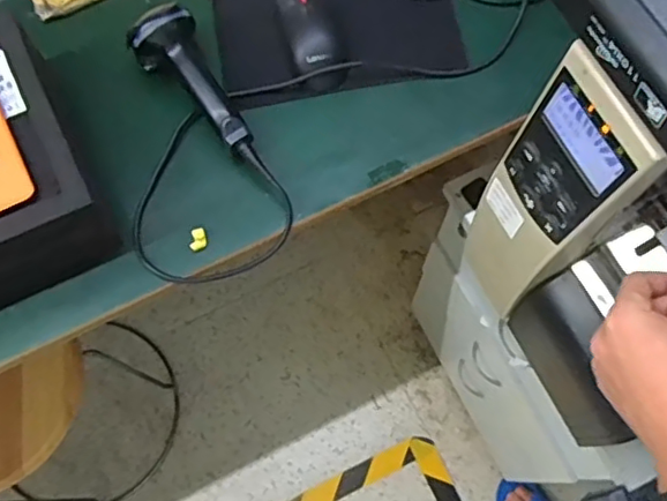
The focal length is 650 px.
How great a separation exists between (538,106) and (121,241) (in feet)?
1.26

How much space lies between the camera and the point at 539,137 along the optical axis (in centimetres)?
47.3

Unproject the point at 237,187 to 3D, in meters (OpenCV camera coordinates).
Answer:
(-0.097, -0.063, 0.652)

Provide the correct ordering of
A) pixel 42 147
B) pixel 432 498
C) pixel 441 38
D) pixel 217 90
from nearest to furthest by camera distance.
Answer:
1. pixel 42 147
2. pixel 217 90
3. pixel 441 38
4. pixel 432 498

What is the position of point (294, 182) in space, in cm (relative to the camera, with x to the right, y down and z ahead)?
(-3.8, -6.7, 64.6)

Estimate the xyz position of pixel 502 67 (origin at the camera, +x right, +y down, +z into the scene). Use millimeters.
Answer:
(176, -190, 678)

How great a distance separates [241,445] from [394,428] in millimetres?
304

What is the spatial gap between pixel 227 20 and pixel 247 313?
2.482 ft

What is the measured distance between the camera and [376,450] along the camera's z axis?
1260 mm

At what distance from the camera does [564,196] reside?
469 mm

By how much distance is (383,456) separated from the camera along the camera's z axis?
4.128ft

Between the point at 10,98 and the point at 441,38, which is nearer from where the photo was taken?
the point at 10,98

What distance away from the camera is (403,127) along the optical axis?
664 mm

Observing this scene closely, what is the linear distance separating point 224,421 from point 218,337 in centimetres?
17.2

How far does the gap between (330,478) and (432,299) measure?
0.41 meters

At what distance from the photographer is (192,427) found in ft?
4.21

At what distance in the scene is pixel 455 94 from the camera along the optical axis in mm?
678

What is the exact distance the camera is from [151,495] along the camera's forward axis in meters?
1.24

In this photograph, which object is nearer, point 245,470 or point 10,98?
point 10,98

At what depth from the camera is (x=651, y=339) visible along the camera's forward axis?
0.40 metres

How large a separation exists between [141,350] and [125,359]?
0.120ft

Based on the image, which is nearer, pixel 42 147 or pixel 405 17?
pixel 42 147

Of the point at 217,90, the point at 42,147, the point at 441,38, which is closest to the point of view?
the point at 42,147
